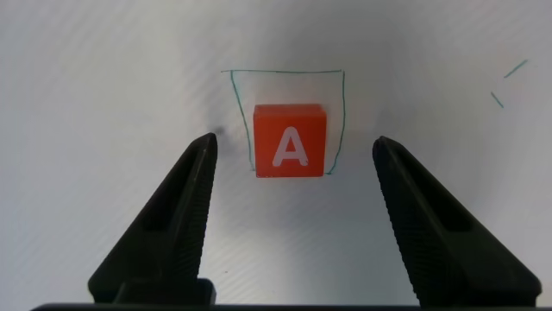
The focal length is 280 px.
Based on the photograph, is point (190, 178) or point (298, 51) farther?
point (298, 51)

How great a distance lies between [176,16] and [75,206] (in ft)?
0.37

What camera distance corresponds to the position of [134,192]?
0.470 feet

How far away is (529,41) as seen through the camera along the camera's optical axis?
113 millimetres

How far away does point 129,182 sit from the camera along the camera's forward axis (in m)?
0.14

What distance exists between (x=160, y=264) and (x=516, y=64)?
15.4cm

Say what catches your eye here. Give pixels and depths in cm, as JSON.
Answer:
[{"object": "block", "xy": [290, 141], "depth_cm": 11.4}]

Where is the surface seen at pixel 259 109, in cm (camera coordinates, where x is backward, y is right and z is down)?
(-11.9, -0.5, -1.9)

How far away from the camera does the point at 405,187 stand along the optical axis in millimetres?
95

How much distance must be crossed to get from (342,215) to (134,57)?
0.12 meters

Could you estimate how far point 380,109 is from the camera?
0.12m

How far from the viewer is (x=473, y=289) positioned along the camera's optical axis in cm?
6.3

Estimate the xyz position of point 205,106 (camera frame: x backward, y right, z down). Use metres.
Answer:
(-0.125, -0.029, -0.021)

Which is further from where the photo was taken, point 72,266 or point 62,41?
point 72,266

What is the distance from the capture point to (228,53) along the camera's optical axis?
11.5 centimetres

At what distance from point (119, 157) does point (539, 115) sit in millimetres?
198

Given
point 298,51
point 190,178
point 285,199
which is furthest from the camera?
point 285,199

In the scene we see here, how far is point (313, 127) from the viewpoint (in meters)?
0.11
